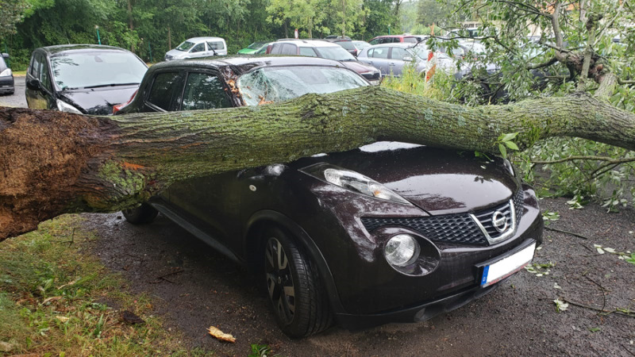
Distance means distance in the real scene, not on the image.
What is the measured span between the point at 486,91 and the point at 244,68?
3700 millimetres

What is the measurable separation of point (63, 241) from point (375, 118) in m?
3.21

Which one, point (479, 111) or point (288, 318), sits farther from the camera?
point (479, 111)

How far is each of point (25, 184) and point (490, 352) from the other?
2616 millimetres

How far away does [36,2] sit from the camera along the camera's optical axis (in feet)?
76.8

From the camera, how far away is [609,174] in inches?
175

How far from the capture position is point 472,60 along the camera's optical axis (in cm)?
572

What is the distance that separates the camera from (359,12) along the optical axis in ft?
114

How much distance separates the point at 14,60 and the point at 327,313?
28.2m

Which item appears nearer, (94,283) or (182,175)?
(182,175)

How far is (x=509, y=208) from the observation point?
106 inches

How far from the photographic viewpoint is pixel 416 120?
294 cm

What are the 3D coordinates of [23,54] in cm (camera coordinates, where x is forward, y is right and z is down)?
(2472, -1644, -695)

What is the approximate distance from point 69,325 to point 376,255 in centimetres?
189

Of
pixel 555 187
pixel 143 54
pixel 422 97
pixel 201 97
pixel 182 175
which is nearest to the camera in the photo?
pixel 182 175

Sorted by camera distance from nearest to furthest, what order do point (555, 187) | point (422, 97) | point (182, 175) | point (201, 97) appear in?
point (182, 175)
point (422, 97)
point (201, 97)
point (555, 187)

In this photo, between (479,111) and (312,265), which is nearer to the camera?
(312,265)

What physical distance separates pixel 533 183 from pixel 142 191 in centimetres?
471

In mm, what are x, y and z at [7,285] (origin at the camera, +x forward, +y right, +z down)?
(3051, -2139, 742)

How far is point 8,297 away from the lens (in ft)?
9.29

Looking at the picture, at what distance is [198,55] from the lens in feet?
74.8

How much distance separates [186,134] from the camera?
2355 mm

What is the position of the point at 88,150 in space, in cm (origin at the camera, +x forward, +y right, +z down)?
(205, -106, -13)
